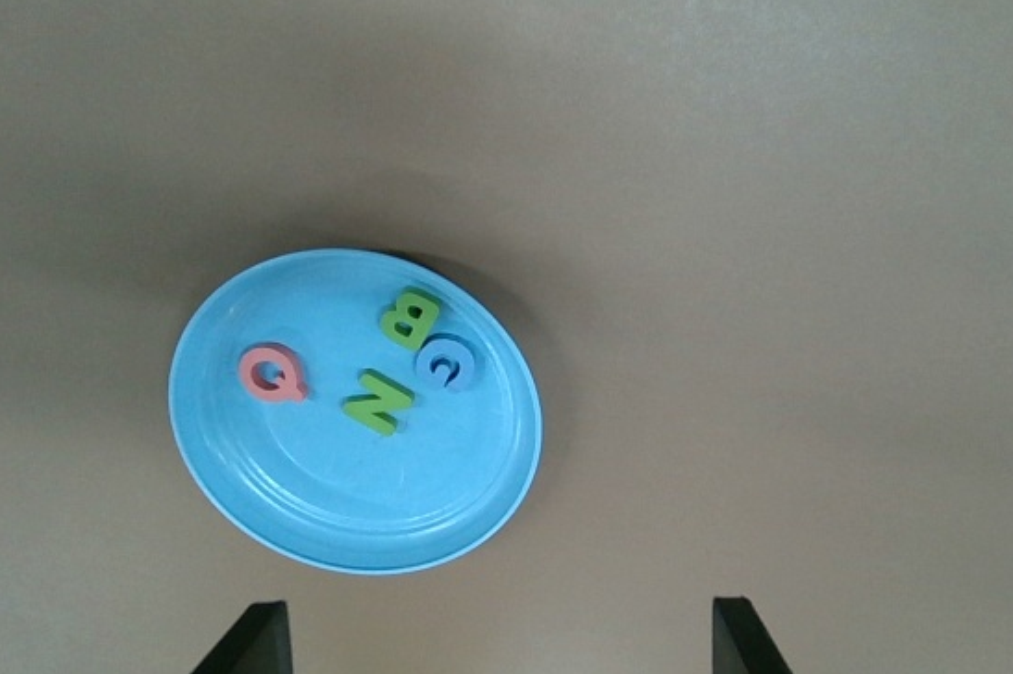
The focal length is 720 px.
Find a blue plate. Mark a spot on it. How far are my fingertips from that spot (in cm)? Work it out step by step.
Where the fingertips would meet: pixel (501, 612), depth ~ 16.4 cm
Blue plate: pixel (356, 404), depth ~ 39.0 cm
Ahead = object depth - fingertip depth = 39.0 - 16.4 = 22.6 cm
Right of the fingertips ~ -9.4 cm
Down from the fingertips ~ -3.1 cm
Straight-line distance = sqrt(ahead**2 + right**2 + down**2) = sqrt(22.6**2 + (-9.4)**2 + (-3.1)**2) = 24.7 cm
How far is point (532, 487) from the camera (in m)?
0.426
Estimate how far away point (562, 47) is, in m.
0.330
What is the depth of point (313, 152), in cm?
35.0
